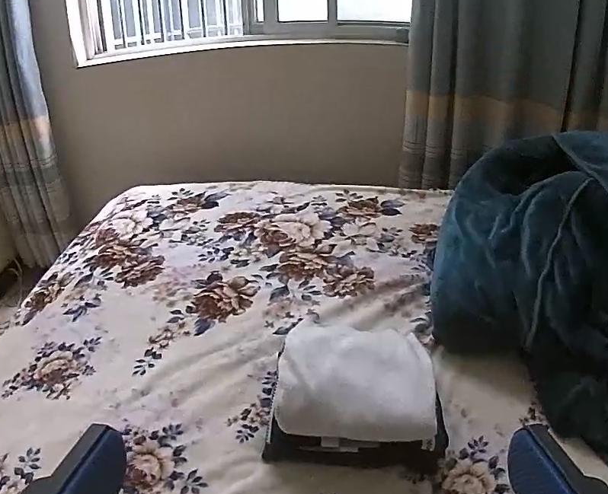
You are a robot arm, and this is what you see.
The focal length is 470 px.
[request] Based on this photo, what's the distance between the dark folded garment near 350,447 and the heaped teal blanket near 601,299, in cm? Return JSON.
[reply] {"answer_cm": 55.1}
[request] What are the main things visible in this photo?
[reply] Bed, floral cover, folded garments, teal blanket, curtains, window, gripper jaws
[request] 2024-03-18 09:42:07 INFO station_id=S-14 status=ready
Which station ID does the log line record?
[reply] S-14
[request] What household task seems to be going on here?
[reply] Folding and stacking laundry
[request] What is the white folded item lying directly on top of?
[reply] A dark folded garment
[request] i need the depth for the dark folded garment near 350,447
Answer in cm. Return JSON.
[reply] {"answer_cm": 66.1}
